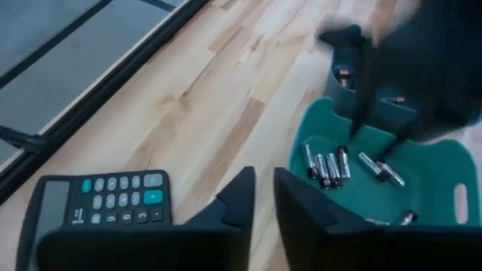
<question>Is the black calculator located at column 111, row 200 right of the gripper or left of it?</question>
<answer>Left.</answer>
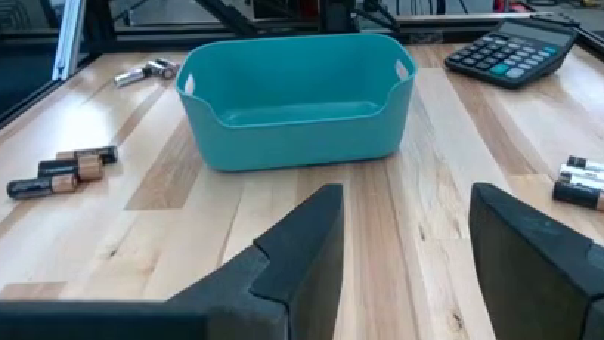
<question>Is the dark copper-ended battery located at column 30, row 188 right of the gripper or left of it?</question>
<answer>Left.</answer>
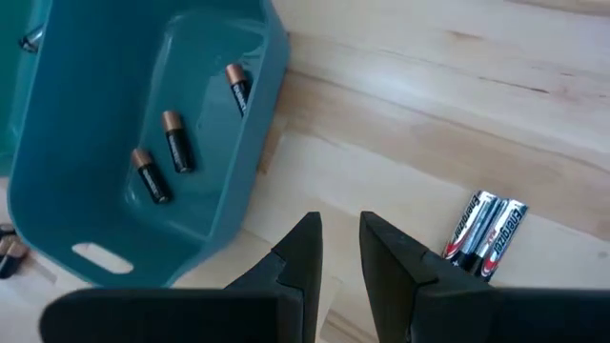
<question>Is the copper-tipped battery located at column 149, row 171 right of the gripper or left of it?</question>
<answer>Left.</answer>
